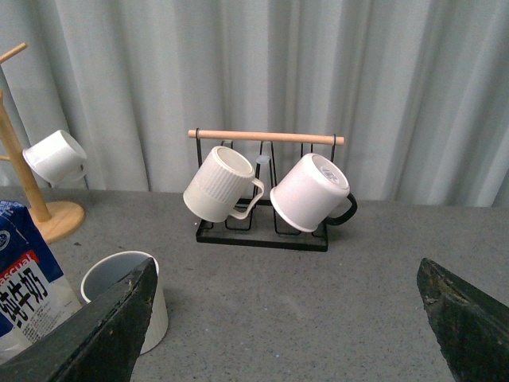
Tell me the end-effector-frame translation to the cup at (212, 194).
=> 7.2 cm left, 16.8 cm down, 33.5 cm forward
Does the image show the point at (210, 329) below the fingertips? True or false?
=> true
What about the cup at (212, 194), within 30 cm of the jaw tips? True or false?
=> false
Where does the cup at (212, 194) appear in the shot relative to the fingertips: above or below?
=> above
